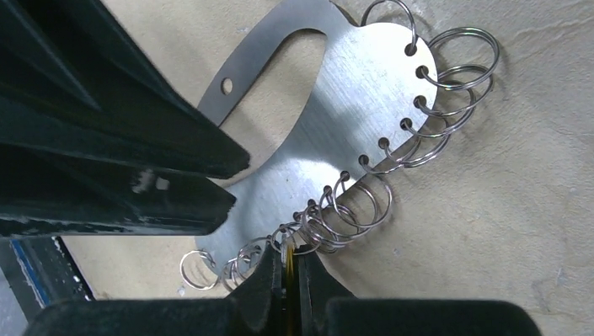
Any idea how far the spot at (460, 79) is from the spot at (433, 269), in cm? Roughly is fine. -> 7 centimetres
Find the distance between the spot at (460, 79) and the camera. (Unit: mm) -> 123 millimetres
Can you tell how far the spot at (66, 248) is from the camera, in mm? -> 291 millimetres
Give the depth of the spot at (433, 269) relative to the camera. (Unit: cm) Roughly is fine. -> 14 centimetres
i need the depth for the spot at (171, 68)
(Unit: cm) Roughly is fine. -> 20 centimetres
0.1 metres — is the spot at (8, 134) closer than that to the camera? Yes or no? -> Yes
